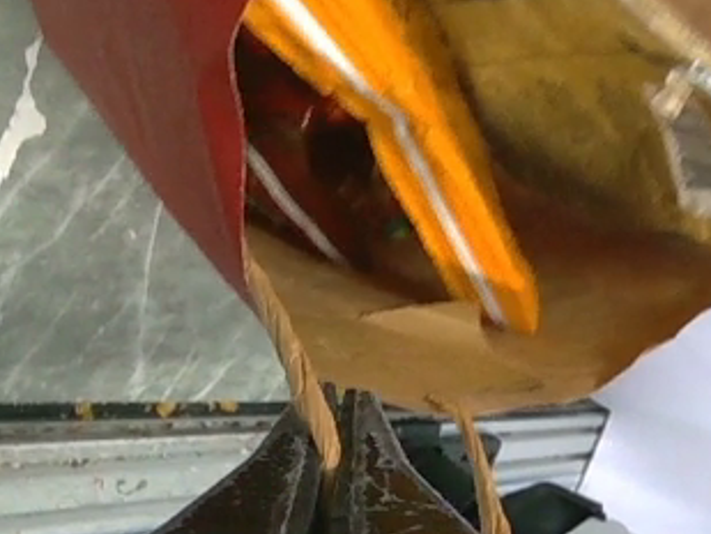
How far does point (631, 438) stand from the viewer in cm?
85.9

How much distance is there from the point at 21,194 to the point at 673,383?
0.643 meters

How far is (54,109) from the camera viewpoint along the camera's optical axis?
38.0cm

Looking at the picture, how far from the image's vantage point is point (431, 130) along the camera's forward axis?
0.765 feet

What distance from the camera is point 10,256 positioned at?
39.3cm

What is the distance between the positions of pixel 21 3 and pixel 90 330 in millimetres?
154

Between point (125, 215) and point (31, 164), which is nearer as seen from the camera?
point (31, 164)

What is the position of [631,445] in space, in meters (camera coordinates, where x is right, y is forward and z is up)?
(0.268, 0.858, -0.173)

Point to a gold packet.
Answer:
(613, 63)

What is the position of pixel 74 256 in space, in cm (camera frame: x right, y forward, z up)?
(-12.8, 41.4, 0.5)

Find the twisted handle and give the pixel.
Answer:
[291, 351]

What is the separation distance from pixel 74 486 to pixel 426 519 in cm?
41.4

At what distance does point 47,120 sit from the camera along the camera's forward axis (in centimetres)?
38.0

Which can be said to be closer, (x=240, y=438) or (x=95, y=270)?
(x=95, y=270)

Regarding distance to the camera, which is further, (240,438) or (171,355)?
(240,438)

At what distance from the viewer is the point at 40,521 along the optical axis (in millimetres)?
457

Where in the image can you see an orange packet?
(383, 109)

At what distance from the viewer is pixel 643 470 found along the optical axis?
849 millimetres

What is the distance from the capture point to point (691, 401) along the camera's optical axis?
2.690ft
